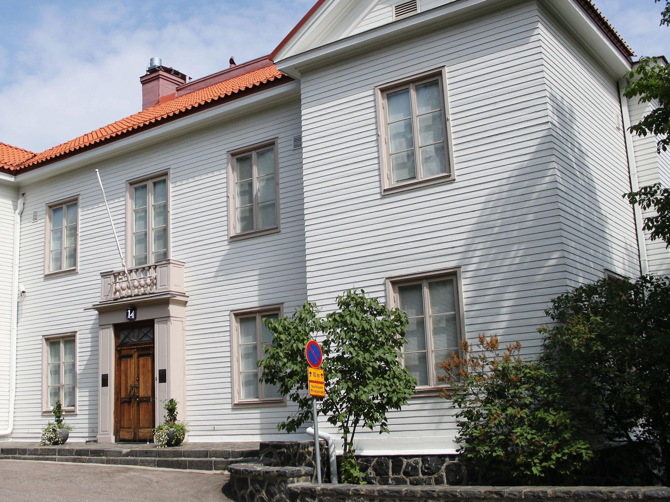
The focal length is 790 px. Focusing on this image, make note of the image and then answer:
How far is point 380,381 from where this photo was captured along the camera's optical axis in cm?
1089

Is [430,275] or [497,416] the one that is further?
[430,275]

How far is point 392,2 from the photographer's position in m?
13.7

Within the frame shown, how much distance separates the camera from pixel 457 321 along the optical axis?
1230 cm

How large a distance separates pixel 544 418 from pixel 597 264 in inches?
155

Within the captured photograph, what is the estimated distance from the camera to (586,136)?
44.7 ft

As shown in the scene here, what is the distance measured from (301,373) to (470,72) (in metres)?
5.57

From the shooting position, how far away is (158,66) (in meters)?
24.0

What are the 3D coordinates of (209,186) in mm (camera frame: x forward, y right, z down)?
(16615, -2663, -1372)

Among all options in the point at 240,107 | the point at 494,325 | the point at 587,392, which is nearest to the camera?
the point at 587,392

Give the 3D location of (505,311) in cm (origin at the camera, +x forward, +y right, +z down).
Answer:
(1182, 249, 88)

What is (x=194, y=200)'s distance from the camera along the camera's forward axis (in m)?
16.8

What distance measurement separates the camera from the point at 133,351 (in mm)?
16832

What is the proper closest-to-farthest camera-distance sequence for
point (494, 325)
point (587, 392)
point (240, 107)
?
point (587, 392) → point (494, 325) → point (240, 107)

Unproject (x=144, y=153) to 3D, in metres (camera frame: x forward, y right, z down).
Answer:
(17.92, -4.37, -2.24)

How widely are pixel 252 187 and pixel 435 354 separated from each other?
5.63 meters

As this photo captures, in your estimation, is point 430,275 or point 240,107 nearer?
point 430,275

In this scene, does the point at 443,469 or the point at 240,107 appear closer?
the point at 443,469

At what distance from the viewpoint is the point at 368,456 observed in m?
12.5

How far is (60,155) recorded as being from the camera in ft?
61.5

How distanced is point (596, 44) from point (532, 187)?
3950 millimetres

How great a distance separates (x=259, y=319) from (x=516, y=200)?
576cm

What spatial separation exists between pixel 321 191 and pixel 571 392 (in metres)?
5.66
